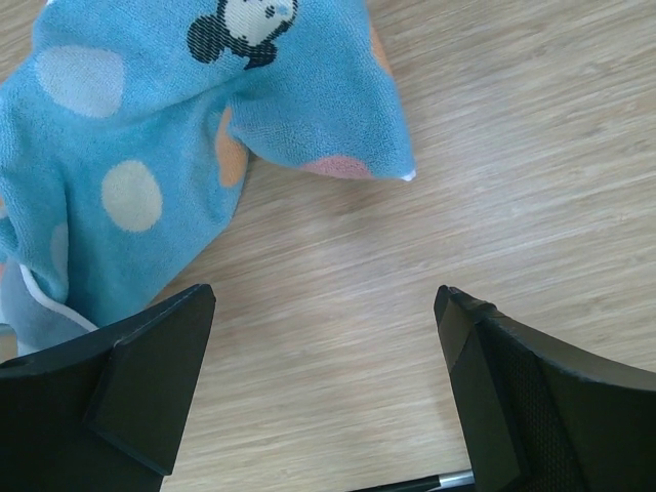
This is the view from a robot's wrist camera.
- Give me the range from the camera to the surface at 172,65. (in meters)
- Roughly 0.211 m from the viewpoint.
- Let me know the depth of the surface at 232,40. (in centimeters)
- Roughly 20.7 cm from the viewpoint.
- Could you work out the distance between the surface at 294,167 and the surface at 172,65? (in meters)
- Around 0.085 m, point to point.
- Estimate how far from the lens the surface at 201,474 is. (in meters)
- The camera is 0.335 m from the surface at 201,474.
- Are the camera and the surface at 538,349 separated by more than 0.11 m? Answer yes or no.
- no
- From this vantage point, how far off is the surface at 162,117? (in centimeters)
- The depth is 23.6 cm.
